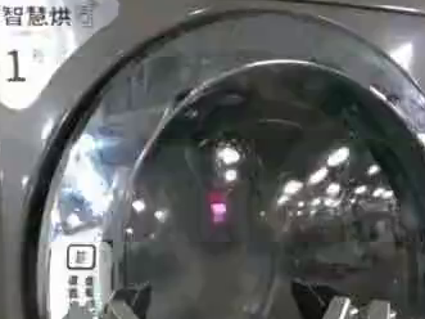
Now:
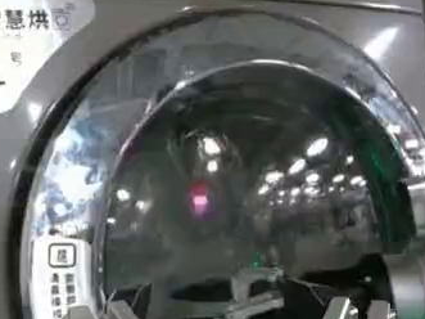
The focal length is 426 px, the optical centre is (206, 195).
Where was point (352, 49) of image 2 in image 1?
[378, 52]
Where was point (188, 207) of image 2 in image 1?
[207, 217]
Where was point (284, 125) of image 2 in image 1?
[306, 132]
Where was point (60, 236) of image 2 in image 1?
[79, 237]
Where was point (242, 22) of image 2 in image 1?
[265, 23]
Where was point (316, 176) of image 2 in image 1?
[337, 187]
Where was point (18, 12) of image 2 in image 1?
[41, 8]
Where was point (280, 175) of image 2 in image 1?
[300, 185]
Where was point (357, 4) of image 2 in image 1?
[383, 7]
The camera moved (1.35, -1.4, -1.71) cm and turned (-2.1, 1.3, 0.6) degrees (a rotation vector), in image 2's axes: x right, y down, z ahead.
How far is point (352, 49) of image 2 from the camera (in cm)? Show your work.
Match in image 1: (378, 52)
Lens distortion: small
Corrected for the turn = (378, 52) rotated by (2.1, -1.3, -0.6) degrees = (367, 34)
Shift in x = 367 - 352 = 15 px
Pixels from centre = 367 - 206 = 161 px
Depth = (focal length * move right - pixels from centre * move ahead) / shift = (426 * 1.35 - 161 * (-1.71)) / 15 = (575.1 - (-275.31)) / 15 = 850.41 / 15 = 56.7 cm
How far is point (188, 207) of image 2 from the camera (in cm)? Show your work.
Match in image 1: (207, 217)
Lens distortion: small
Corrected for the turn = (207, 217) rotated by (2.1, -1.3, -0.6) degrees = (197, 201)
Shift in x = 197 - 188 = 9 px, too small to triangulate
Estimated depth: about 48.9 cm
